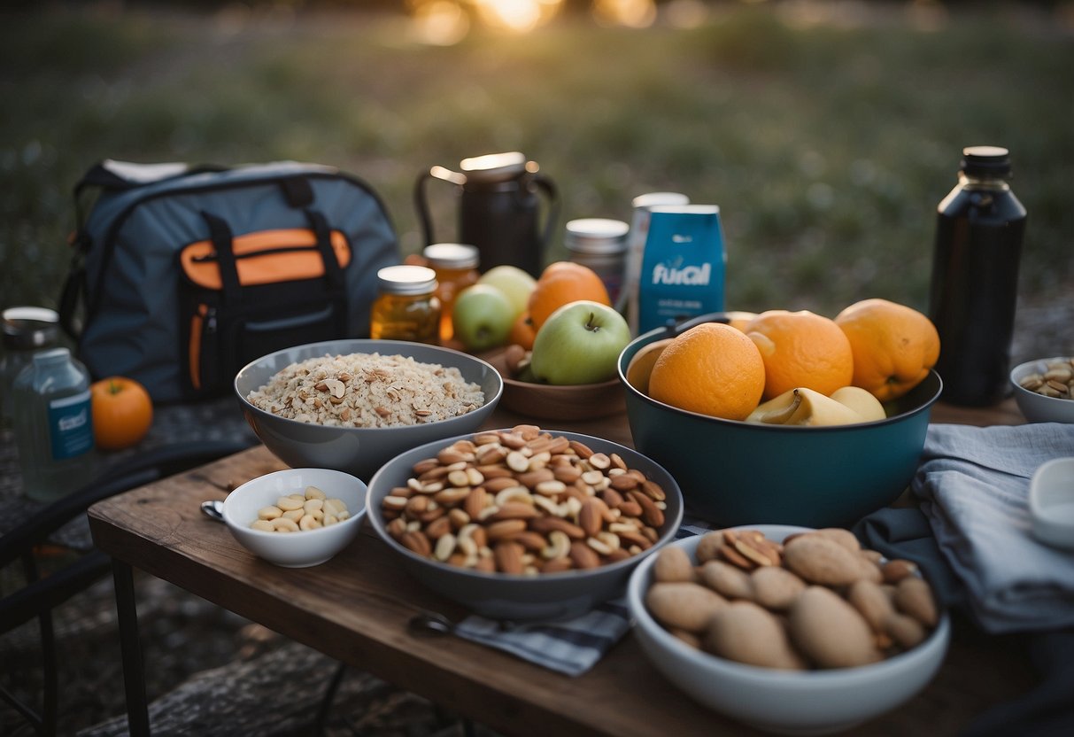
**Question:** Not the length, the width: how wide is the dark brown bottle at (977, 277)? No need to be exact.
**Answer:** Roughly 0.08 meters.

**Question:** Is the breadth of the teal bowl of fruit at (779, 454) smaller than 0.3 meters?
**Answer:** Yes.

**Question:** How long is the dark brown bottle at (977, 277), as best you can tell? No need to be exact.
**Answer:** Roughly 0.23 meters.

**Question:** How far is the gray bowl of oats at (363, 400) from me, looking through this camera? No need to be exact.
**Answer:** Roughly 1.04 meters.

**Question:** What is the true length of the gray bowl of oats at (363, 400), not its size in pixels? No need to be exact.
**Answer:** Roughly 0.21 meters.

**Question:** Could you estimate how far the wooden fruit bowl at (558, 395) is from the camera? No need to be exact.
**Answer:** Roughly 1.16 meters.

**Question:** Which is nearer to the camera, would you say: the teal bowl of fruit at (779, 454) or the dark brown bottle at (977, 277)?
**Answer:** The teal bowl of fruit.

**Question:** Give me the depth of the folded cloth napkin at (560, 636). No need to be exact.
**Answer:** Roughly 0.87 meters.

